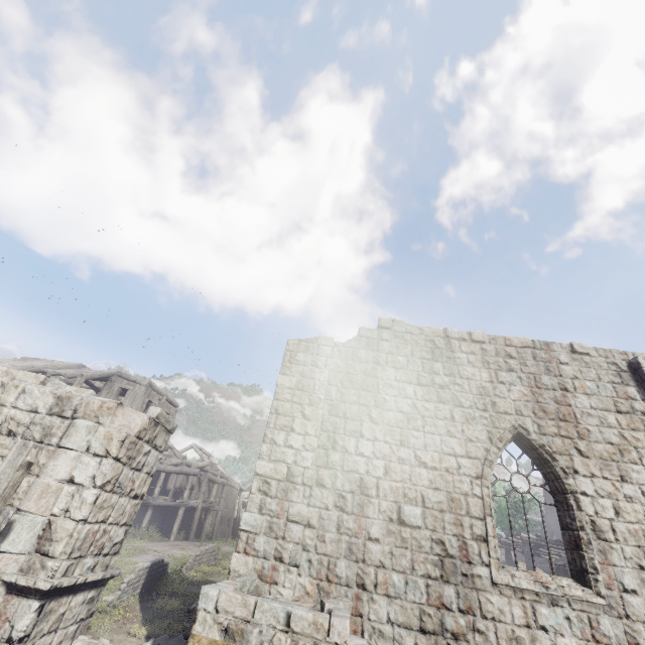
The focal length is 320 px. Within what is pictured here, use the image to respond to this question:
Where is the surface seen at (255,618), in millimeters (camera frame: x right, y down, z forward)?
(-886, 3909, 4262)

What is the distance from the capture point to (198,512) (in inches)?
1015

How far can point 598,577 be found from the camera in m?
6.43

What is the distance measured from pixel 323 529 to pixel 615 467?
22.8 feet

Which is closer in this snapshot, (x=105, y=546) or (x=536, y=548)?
(x=105, y=546)

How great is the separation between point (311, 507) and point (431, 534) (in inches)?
104

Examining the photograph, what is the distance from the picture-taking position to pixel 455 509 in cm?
718

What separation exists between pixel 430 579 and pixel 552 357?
21.7ft

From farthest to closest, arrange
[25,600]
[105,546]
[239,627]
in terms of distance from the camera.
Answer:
[105,546] → [25,600] → [239,627]

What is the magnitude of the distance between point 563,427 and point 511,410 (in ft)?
4.02

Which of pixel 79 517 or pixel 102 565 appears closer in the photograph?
pixel 79 517

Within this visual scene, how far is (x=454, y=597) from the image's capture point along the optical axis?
6352 millimetres

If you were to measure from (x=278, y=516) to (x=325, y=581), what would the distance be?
4.93 feet

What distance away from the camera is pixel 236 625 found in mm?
4230

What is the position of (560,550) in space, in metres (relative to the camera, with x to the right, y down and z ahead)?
(19.70, 18.87, 26.66)

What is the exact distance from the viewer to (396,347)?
9.49 metres

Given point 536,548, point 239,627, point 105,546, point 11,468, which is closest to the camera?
point 239,627

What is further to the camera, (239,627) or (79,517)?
(79,517)

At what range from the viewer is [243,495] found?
4562 centimetres

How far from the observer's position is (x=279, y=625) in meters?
4.25

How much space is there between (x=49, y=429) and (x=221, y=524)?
34197mm

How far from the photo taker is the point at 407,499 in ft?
23.9

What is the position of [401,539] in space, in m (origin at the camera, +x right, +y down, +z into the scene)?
(1.69, 4.63, 6.87)
